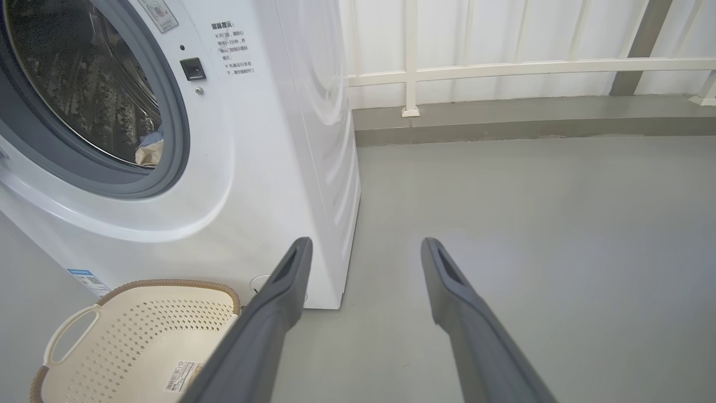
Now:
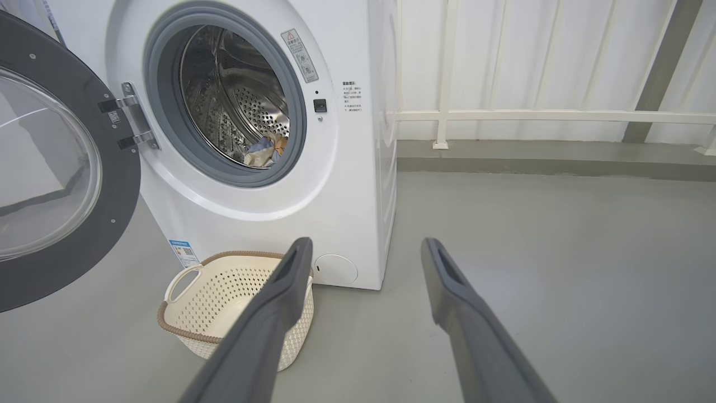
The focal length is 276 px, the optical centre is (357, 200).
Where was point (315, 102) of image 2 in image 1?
[184, 64]
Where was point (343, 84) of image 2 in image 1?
[213, 27]
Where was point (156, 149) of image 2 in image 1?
[3, 158]
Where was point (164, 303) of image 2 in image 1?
[43, 369]
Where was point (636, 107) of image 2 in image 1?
[629, 54]
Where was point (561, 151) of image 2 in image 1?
[545, 110]
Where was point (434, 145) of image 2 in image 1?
[403, 113]
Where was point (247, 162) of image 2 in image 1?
[139, 161]
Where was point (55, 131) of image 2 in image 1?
out of view
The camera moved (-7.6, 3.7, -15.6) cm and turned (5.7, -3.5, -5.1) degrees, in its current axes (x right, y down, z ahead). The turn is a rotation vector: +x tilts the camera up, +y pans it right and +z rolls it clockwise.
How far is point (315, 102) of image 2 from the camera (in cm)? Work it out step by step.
Same point in image 1: (184, 64)
Lens distortion: small
Corrected for the turn = (184, 64) rotated by (-5.7, 3.5, 5.1) degrees = (224, 88)
Disparity in x = 224 − 315 = -91 px
Pixels from centre = 224 − 357 = -133 px
Depth = (focal length × move right − pixels from centre × move ahead) / disparity = (276 × (-7.6) − (-133) × (-15.6)) / (-91) = (-2097.6 − 2074.8) / (-91) = -4172.4 / (-91) = 45.9 cm
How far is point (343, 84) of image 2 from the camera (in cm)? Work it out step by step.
Same point in image 1: (213, 27)
Lens distortion: small
Corrected for the turn = (213, 27) rotated by (-5.7, 3.5, 5.1) degrees = (254, 57)
Disparity in x = 254 − 343 = -89 px
Pixels from centre = 254 − 357 = -103 px
Depth = (focal length × move right − pixels from centre × move ahead) / disparity = (276 × (-7.6) − (-103) × (-15.6)) / (-89) = (-2097.6 − 1606.8) / (-89) = -3704.4 / (-89) = 41.6 cm
